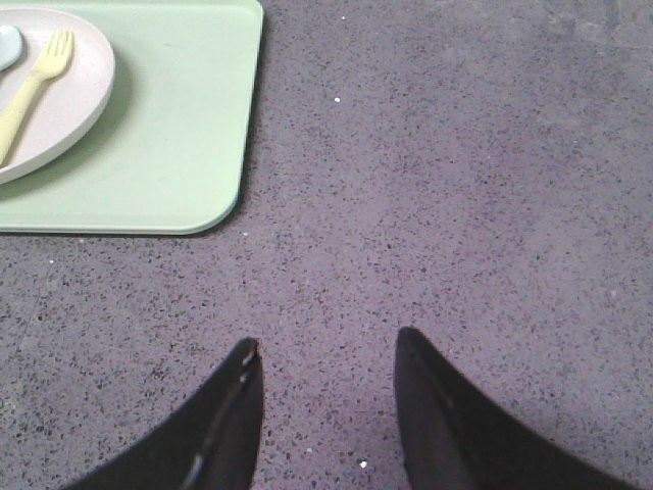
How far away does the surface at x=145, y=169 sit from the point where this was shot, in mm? Depth: 361 millimetres.
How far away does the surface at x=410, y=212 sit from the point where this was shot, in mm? Depth: 342 millimetres.
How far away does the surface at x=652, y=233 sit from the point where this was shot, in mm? Depth: 331 millimetres.
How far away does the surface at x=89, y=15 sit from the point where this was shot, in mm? Depth: 470 millimetres.
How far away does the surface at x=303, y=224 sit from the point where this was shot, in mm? Depth: 337 millimetres.
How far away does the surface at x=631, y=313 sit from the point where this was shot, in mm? Depth: 299 millimetres.
